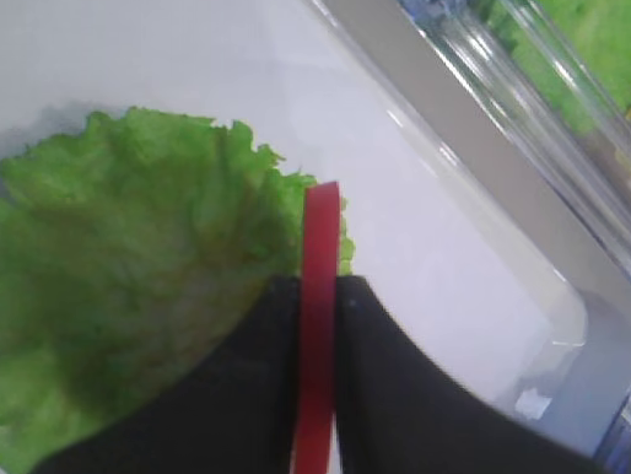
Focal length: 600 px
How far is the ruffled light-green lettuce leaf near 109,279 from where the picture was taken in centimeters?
14.6 cm
